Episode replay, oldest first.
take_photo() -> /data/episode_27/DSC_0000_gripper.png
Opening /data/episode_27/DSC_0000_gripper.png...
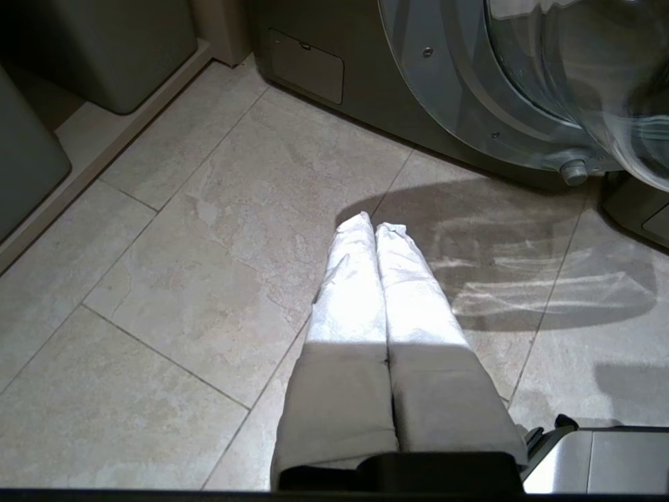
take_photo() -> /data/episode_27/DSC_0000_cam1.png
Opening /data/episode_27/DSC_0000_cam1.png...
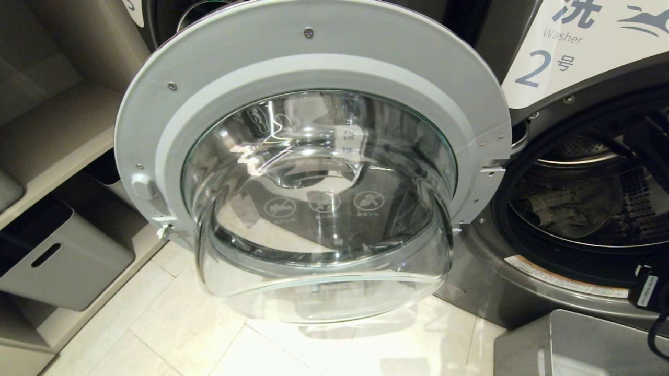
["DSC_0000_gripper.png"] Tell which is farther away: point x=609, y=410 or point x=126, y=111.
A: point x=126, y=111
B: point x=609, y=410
A: point x=126, y=111
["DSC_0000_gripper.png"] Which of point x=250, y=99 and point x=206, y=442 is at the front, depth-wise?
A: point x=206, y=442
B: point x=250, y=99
A: point x=206, y=442
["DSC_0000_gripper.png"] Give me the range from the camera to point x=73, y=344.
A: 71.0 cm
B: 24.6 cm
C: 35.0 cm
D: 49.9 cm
A: 71.0 cm
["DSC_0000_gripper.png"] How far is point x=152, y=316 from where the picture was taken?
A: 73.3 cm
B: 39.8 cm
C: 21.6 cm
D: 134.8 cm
A: 73.3 cm
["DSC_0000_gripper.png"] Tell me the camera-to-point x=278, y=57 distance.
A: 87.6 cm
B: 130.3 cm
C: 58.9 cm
A: 87.6 cm
